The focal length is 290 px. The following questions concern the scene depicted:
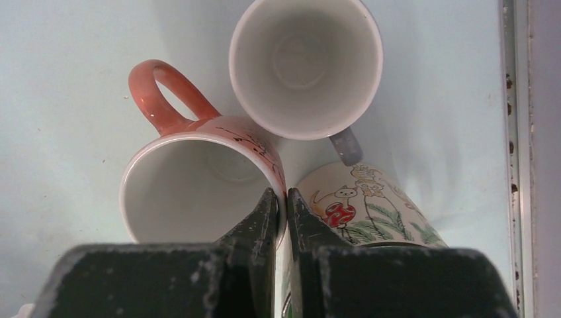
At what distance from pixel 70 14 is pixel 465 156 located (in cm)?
32.0

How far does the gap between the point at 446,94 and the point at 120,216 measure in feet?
0.971

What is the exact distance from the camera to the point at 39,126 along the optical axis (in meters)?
0.233

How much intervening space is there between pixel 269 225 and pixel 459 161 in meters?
0.202

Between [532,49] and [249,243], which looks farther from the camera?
[532,49]

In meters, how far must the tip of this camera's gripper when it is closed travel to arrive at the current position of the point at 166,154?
0.068

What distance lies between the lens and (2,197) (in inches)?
10.11

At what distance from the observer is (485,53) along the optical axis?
203mm

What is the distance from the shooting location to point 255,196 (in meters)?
0.208

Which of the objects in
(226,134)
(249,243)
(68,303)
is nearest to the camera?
(68,303)

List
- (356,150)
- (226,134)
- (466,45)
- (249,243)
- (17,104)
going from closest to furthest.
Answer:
(249,243)
(226,134)
(356,150)
(466,45)
(17,104)

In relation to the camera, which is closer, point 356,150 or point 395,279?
point 395,279

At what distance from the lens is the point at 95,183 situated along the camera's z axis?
0.249 m

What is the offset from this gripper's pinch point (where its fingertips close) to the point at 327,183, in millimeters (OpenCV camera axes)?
(32, -1, 54)

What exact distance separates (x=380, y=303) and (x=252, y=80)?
0.124 meters

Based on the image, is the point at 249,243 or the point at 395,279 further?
the point at 249,243

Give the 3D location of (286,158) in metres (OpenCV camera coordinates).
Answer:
(0.002, -0.001, 0.236)

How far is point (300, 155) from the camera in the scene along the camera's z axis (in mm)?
235

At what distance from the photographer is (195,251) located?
0.111 ft

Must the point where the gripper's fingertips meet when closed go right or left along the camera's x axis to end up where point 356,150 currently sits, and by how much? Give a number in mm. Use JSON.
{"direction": "right", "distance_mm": 42}

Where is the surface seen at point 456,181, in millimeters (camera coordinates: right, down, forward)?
(145, 19, 237)

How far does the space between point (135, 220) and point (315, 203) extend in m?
0.107

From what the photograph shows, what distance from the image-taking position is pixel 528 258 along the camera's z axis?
0.310 metres

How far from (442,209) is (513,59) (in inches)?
5.90

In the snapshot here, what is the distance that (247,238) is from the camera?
83mm

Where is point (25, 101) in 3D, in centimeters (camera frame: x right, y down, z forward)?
(-20.7, -4.6, 22.7)

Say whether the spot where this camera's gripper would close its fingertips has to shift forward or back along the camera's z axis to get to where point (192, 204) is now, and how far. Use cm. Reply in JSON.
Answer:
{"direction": "forward", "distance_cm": 3.7}
